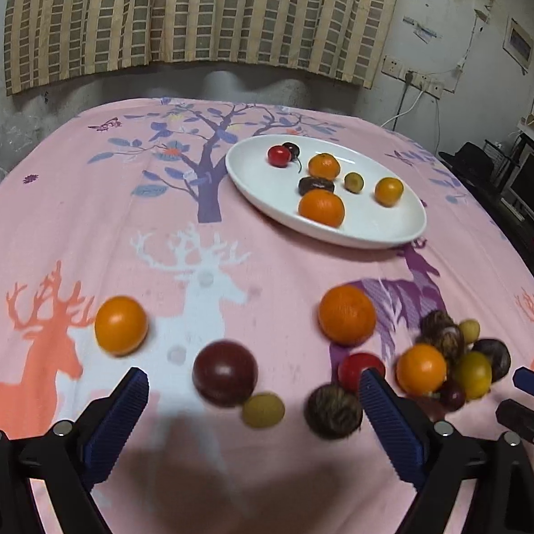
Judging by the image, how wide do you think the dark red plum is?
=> About 3.7 cm.
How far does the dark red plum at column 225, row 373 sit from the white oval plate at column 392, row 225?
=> About 27.8 cm.
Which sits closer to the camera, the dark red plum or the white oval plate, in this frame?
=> The dark red plum.
